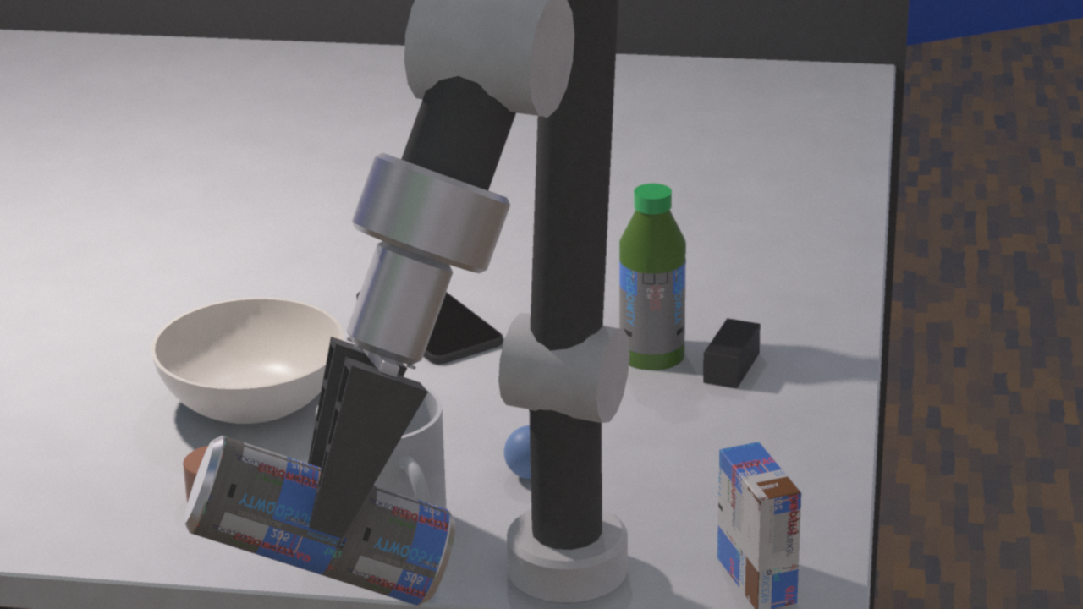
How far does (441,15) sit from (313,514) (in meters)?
0.26

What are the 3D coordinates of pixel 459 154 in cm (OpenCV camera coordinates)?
(-4.2, -7.7, 120.0)

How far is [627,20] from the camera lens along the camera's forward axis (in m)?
2.49

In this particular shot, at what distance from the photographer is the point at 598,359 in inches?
60.08

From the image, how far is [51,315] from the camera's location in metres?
2.00

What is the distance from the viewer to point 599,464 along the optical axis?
5.218 ft

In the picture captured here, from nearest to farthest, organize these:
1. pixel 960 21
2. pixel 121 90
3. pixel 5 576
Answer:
pixel 5 576, pixel 121 90, pixel 960 21

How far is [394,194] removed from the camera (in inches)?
46.97

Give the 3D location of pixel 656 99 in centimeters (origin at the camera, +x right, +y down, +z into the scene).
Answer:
(11.6, -20.8, 239.3)

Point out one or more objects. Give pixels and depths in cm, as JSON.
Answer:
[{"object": "bowl", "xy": [245, 357], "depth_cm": 189.8}, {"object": "can", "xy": [279, 515], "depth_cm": 120.2}]

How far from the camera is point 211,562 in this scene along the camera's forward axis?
65.34 inches

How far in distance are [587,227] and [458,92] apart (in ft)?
1.06

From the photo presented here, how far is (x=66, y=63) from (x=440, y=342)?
2.555ft

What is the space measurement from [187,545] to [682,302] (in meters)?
0.45

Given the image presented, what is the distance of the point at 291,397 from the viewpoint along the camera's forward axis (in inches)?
70.47

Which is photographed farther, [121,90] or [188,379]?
[121,90]

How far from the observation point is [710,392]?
6.103 ft

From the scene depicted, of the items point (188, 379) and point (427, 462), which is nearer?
point (427, 462)
